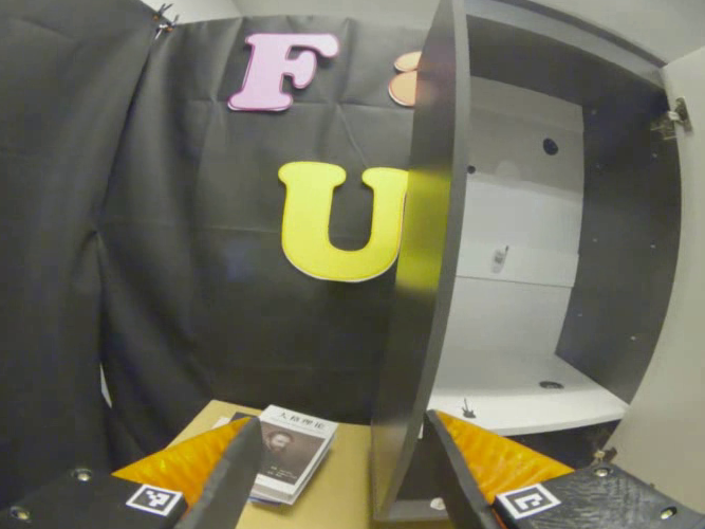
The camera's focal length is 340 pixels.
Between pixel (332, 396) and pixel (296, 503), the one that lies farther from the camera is pixel (332, 396).
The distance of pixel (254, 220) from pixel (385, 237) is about 379 millimeters.
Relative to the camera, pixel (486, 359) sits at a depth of 672 millimeters.
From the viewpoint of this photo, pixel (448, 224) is 344 millimeters away.
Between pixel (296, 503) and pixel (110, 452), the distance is 736 millimeters.
